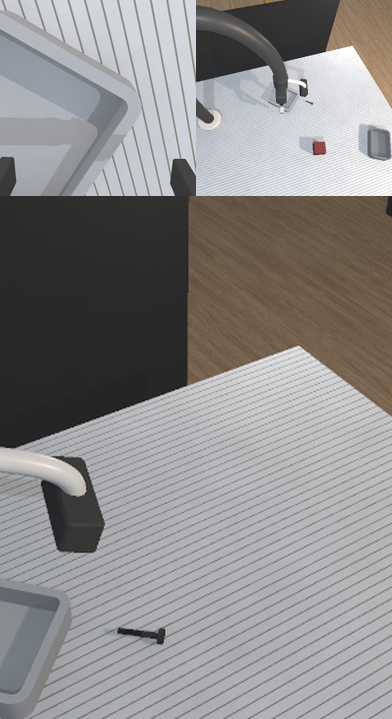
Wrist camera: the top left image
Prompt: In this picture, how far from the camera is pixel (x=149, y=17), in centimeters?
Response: Approximately 15.0 cm

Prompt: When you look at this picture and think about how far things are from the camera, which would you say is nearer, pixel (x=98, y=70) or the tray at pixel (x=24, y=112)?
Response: Pixel (x=98, y=70)

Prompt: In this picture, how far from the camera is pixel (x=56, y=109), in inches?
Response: Approximately 6.5 in

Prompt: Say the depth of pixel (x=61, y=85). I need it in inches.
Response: Approximately 6.3 in

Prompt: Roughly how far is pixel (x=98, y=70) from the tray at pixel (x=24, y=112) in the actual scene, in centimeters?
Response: Approximately 5.8 cm

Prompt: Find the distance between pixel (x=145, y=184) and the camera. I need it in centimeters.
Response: Approximately 18.6 cm

